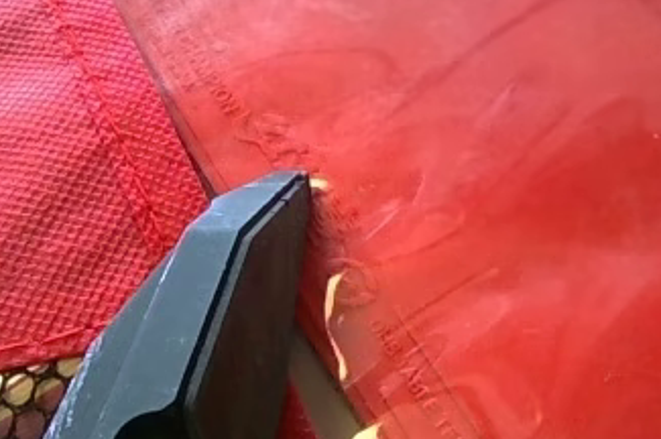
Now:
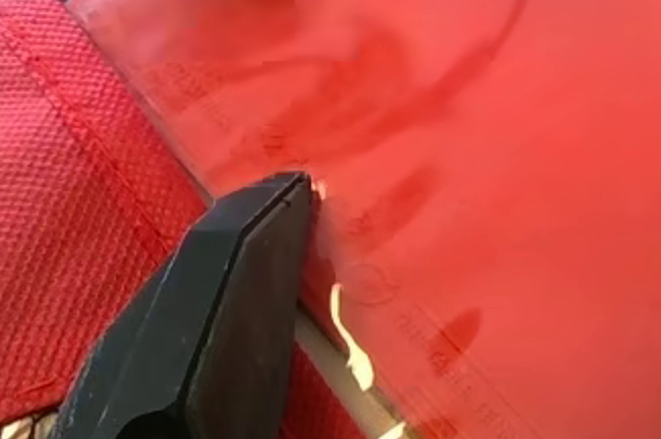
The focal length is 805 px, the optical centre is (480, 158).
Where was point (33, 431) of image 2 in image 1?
[2, 389]
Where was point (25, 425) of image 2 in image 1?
out of view
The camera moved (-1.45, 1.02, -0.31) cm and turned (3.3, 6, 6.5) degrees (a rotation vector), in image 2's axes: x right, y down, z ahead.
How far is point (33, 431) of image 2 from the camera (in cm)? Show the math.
Same point in image 1: (2, 389)
Lens distortion: too large to triangulate
Estimated depth ≈ 10.4 cm
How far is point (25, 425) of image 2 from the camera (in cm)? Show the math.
Same point in image 1: out of view, so can't triangulate
Estimated depth ≈ 10.4 cm
